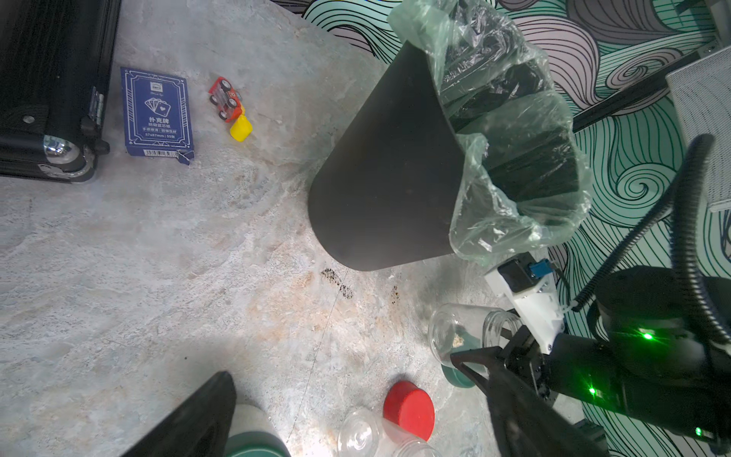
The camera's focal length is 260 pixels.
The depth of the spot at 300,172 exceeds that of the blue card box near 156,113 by 9 cm.
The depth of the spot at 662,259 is 57 cm.
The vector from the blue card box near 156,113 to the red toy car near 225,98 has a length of 8 cm.
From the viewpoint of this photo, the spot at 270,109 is 38 cm away.
